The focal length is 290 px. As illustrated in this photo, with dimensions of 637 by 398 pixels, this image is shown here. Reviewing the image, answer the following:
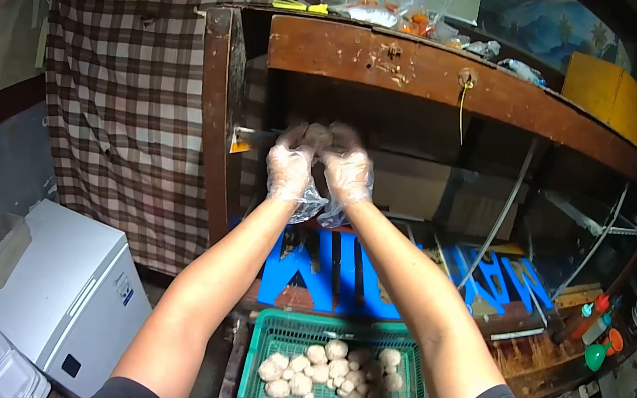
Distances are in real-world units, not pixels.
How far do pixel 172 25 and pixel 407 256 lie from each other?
75.6 cm

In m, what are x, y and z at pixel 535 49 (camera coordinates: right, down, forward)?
(1.803, -1.156, 1.610)

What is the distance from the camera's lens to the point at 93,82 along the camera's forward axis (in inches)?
25.36

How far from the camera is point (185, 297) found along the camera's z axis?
0.288m

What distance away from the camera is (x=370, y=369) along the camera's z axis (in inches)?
20.60

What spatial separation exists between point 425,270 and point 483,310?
0.413 m

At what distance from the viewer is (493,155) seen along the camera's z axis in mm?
710

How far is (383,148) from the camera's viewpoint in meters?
0.706

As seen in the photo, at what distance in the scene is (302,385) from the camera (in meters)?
0.483

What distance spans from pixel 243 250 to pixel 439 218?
2.205 ft

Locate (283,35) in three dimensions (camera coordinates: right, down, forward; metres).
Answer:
(-0.039, -0.186, 0.289)

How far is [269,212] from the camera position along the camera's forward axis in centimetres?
39.4

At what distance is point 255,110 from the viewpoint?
29.01 inches

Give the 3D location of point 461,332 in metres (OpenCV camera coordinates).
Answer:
(0.158, 0.151, 0.268)

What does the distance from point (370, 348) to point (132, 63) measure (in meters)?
0.976

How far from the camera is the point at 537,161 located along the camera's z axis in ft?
2.367

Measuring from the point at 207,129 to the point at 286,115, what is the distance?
1.207 ft

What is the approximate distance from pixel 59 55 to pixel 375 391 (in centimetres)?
131.1
